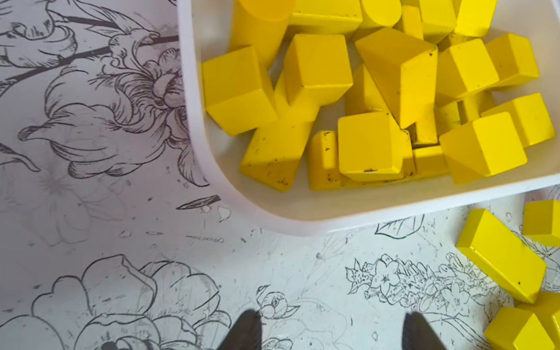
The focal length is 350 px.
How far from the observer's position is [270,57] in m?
0.198

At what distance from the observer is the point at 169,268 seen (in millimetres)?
195

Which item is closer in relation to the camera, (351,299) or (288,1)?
(288,1)

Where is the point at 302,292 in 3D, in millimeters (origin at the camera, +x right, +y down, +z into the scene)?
(15, 62, 206)

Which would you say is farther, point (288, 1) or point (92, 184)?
point (92, 184)

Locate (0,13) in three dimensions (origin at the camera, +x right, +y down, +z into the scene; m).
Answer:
(-0.143, -0.080, 0.199)

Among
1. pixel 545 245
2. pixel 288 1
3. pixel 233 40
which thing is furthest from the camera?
pixel 545 245

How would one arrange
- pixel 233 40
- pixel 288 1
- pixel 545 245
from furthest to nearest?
pixel 545 245 → pixel 233 40 → pixel 288 1

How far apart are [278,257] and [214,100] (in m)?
0.090

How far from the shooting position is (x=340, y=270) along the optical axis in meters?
0.212

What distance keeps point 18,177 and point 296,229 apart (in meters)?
0.139

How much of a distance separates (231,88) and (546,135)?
203mm

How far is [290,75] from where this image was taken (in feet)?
0.629

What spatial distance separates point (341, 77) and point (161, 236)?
12.2 cm

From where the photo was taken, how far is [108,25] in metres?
0.208

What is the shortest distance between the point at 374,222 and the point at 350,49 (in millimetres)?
125

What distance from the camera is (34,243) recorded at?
18.6 cm

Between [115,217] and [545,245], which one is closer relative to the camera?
[115,217]

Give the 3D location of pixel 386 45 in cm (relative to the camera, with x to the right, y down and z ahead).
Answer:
(6.2, -7.1, 19.0)

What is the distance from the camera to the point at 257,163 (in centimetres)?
19.4

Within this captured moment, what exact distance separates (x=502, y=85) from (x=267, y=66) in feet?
0.550

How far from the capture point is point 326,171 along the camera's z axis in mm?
186

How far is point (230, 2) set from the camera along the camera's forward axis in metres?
0.210
